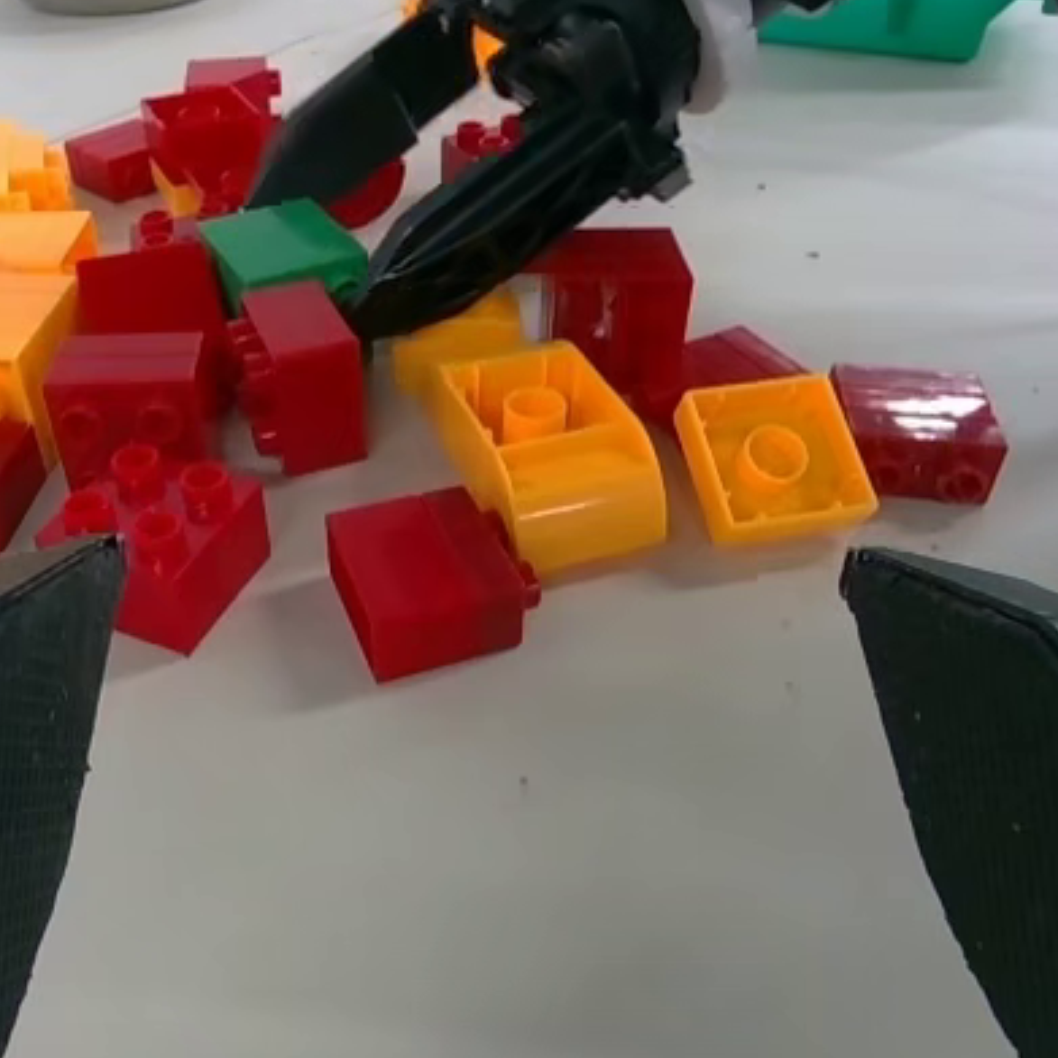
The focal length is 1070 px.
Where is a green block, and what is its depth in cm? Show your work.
Position in the image: (285, 247)
Edges: (215, 262), (363, 247)
Apparent size = √((363 - 215)² + (262 - 247)²) = 149 px
Real size ≈ 3.6 cm
Depth = focal length · real size / apparent size = 1070 · 3.6 / 149 = 25.9 cm
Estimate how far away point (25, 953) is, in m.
0.076
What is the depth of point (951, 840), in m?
0.083
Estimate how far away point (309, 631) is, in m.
0.210
